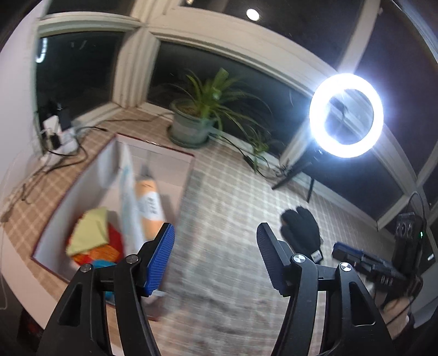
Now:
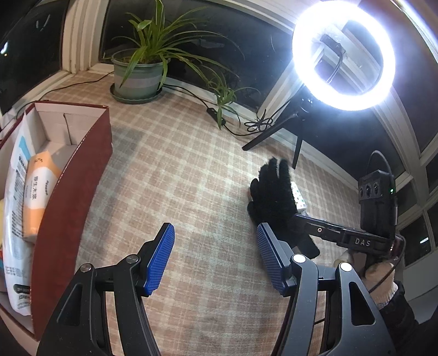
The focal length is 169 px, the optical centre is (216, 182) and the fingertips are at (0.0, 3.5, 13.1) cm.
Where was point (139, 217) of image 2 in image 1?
[212, 233]
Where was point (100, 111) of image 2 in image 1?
[187, 157]
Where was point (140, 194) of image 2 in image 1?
[211, 218]
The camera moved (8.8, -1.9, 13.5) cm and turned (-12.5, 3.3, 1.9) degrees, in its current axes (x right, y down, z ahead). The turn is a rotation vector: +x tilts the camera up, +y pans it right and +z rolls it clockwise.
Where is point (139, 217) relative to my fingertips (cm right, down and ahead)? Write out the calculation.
Same point in image 1: (212, 233)
Lens distortion: too large to triangulate
Depth ≈ 22.8 cm
Right of the camera ≈ -11.3 cm
Down from the camera ≈ 5.1 cm
From the fingertips = (right, down, depth) - fingertips = (-11.3, 5.1, 22.8) - (0.0, 3.5, 13.1) = (-11.3, 1.6, 9.7) cm
Between the fingers? no
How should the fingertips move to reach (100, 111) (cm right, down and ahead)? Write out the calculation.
Same point in image 1: (187, 157)
Lens distortion: too large to triangulate
Depth ≈ 18.8 cm
Right of the camera ≈ -16.9 cm
Down from the camera ≈ -10.3 cm
From the fingertips = (right, down, depth) - fingertips = (-16.9, -10.3, 18.8) - (0.0, 3.5, 13.1) = (-16.9, -13.8, 5.7) cm
Between the fingers? no
